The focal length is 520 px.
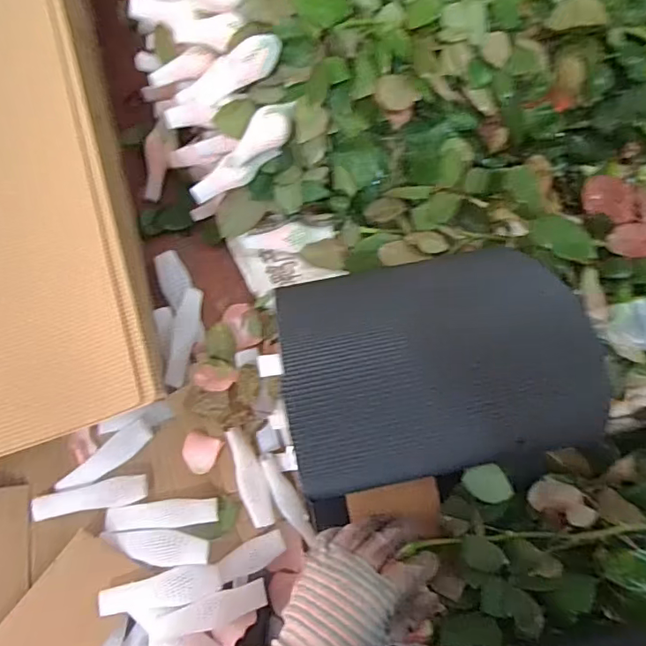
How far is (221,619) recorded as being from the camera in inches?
18.06

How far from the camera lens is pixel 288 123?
0.497 metres

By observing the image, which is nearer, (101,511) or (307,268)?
(101,511)

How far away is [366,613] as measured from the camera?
35.7cm

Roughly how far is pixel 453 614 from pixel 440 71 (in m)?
0.480

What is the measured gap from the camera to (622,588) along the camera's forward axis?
385mm

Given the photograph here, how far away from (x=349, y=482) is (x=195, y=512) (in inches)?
7.61

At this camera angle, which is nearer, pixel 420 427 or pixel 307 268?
pixel 420 427

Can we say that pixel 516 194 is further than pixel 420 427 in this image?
Yes

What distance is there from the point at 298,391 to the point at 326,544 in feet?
0.448

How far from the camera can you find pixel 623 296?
0.437m

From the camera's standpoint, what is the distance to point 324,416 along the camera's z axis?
35.1cm

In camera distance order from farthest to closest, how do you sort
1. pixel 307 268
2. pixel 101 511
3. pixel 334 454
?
pixel 307 268 > pixel 101 511 > pixel 334 454

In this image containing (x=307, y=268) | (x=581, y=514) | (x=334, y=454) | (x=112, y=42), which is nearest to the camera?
(x=334, y=454)

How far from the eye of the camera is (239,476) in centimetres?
48.3

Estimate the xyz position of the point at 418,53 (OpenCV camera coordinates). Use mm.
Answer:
(88, -247, 481)

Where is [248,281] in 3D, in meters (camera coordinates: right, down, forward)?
(-0.081, -0.046, 0.569)

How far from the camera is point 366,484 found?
356 mm

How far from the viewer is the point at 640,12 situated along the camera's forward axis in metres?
0.541

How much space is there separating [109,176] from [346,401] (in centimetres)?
35.1

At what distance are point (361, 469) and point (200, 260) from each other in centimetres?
31.4

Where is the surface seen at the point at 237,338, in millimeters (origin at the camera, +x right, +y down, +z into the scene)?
(-89, 16, 550)

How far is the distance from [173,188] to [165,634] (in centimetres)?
44.4
